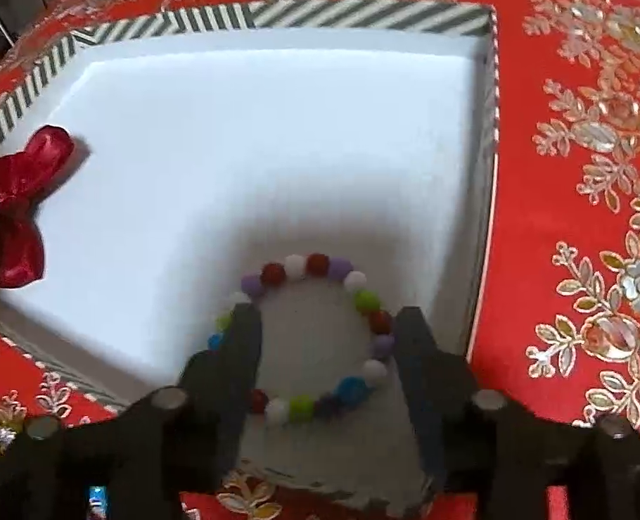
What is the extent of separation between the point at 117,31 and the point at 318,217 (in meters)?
0.237

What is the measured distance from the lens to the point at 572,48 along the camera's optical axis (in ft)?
0.685

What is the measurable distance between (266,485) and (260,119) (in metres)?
0.179

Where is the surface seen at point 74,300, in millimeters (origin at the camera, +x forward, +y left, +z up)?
(194, 124, -24)

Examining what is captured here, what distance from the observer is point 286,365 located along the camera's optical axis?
0.516 ft

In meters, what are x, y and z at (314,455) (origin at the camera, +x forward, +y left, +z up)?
(0.140, 0.002, -0.068)

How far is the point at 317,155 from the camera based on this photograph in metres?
0.202

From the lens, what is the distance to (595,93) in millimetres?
189

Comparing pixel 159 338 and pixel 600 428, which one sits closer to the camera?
pixel 600 428

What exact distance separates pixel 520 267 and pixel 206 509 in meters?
0.153

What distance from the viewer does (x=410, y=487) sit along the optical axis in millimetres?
127

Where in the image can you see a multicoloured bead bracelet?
(314, 337)

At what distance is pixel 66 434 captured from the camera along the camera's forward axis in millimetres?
69

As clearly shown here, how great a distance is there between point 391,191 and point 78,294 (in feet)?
0.534

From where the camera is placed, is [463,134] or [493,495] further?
[463,134]

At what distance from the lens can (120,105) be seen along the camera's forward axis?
0.265 metres

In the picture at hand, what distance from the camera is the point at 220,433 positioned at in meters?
0.075

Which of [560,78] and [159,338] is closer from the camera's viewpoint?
[159,338]

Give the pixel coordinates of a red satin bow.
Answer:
[15, 204]
